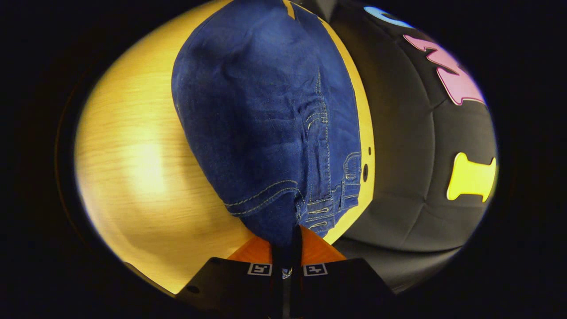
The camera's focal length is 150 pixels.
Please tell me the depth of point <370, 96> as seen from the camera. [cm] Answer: about 41.0 centimetres
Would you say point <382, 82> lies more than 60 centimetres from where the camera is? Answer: no
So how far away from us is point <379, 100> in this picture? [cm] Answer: about 38.5 centimetres
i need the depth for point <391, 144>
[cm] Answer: about 39.3 centimetres
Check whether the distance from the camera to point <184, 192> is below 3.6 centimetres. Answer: no
